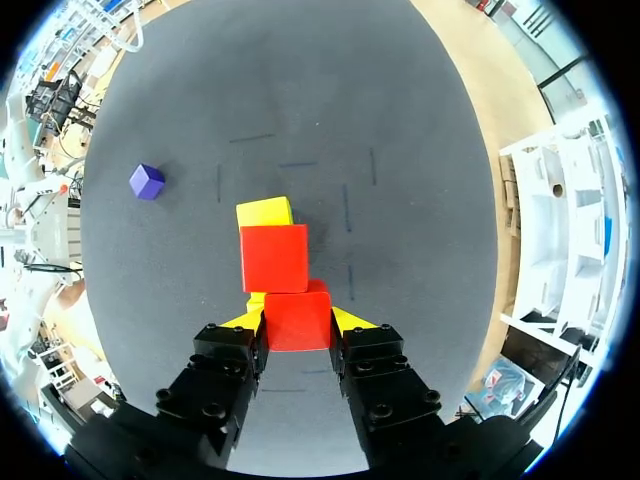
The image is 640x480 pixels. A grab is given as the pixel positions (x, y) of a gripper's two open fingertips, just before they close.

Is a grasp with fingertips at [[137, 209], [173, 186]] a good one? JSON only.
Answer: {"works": false, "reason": "slips"}

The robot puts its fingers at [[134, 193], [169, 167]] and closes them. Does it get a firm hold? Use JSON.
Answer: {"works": true}

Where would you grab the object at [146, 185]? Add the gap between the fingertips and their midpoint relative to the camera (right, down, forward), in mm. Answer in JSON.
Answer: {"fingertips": [[137, 199], [165, 164]], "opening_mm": 61, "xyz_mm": [-192, -62, 204]}

